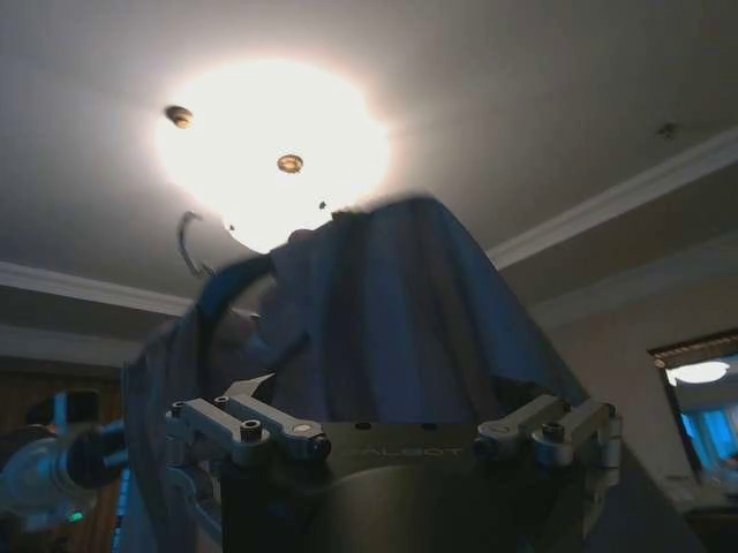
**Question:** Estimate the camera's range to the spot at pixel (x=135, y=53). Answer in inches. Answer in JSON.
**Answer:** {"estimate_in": 64.3}

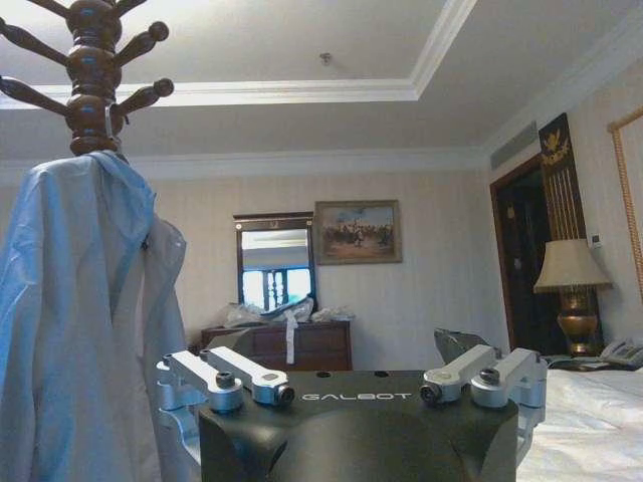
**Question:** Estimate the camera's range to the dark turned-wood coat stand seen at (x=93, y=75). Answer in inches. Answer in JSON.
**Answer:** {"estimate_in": 27.0}

